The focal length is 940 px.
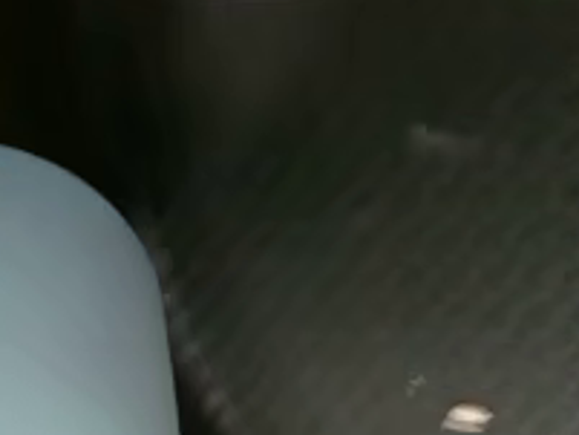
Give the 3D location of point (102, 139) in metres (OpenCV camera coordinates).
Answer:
(-0.034, -0.014, 0.169)

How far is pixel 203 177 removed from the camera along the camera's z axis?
0.165 meters

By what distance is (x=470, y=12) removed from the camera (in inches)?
5.63

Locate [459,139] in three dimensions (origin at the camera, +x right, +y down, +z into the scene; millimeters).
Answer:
(25, -12, 148)

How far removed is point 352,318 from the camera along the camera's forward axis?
162 millimetres

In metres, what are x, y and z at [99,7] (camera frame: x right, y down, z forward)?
(-0.033, -0.036, 0.162)

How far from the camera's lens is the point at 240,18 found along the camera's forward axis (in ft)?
0.510

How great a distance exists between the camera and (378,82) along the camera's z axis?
15.0cm

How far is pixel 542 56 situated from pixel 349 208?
0.123 ft

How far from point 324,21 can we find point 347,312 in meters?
0.048

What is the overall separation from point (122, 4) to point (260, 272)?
0.052 meters

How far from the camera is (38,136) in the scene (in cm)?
17.0

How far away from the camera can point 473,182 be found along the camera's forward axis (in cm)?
14.9

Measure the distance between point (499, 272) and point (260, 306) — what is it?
0.138 ft

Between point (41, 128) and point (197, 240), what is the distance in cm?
3.5

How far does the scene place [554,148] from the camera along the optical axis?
14.4 cm

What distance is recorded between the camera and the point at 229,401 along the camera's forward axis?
0.174 m
